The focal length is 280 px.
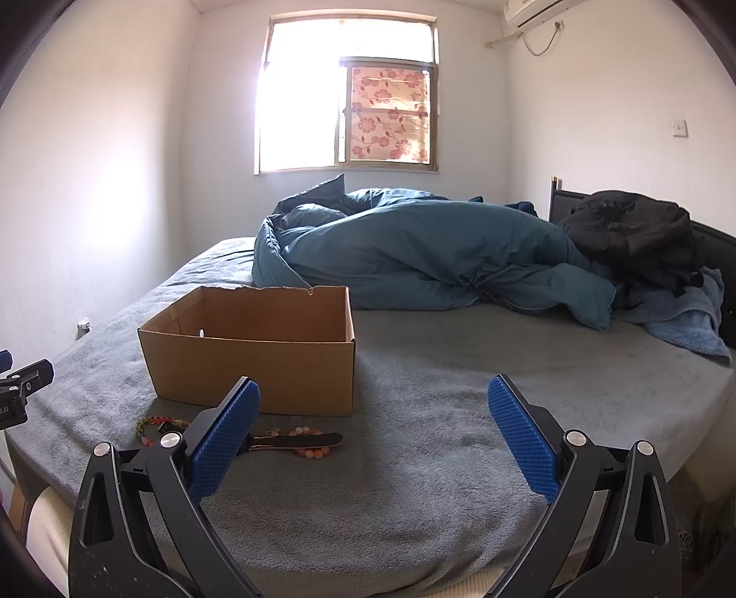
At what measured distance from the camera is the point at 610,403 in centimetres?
35.1

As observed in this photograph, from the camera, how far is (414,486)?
0.806 feet

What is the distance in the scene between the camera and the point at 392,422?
1.152 ft

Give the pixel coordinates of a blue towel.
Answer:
(686, 322)

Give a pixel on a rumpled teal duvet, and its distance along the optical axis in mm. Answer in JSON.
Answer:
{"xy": [423, 258], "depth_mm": 732}

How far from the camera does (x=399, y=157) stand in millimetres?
2044

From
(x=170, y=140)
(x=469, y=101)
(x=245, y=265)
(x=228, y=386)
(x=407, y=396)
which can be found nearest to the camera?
(x=228, y=386)

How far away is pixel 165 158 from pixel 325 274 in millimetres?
1961

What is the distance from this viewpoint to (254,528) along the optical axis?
180 mm

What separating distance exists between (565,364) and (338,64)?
243.8 cm

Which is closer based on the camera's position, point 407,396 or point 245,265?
point 407,396

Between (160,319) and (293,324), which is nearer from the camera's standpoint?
(160,319)

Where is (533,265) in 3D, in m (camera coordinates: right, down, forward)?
(0.489, -0.117, 0.781)

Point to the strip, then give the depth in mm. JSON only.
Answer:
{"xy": [299, 440], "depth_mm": 302}

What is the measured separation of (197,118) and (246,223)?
1.074 meters

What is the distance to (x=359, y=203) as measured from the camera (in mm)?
1024

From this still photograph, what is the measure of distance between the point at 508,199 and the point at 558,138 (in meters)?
0.833

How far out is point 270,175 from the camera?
1.929 metres

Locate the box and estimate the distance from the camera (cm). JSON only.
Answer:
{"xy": [258, 364], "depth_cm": 32.0}

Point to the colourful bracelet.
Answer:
(155, 422)

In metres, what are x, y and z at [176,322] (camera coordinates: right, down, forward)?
(-0.343, 0.033, 0.400)

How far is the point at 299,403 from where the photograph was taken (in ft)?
1.140
